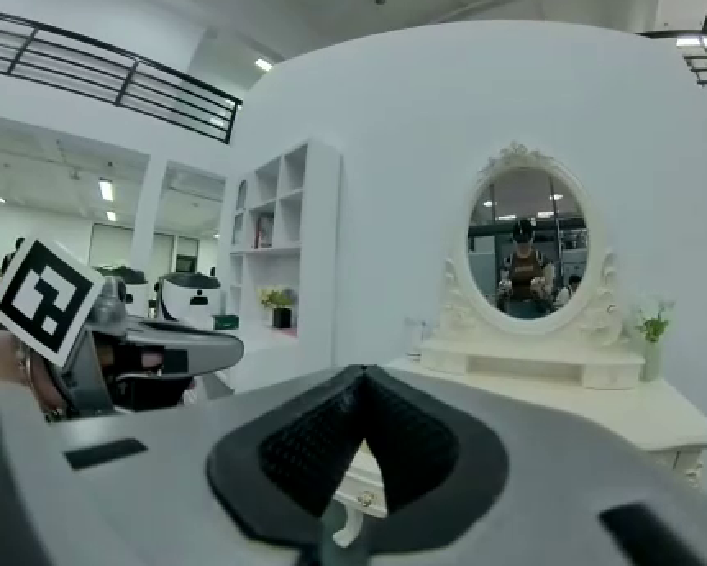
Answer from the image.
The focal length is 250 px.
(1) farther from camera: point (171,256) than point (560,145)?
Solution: yes
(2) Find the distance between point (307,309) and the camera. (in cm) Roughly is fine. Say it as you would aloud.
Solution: one hundred thirty-one centimetres
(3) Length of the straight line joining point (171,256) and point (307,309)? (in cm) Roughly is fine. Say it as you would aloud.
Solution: five hundred sixty-eight centimetres
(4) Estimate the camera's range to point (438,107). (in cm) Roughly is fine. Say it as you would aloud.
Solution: one hundred centimetres
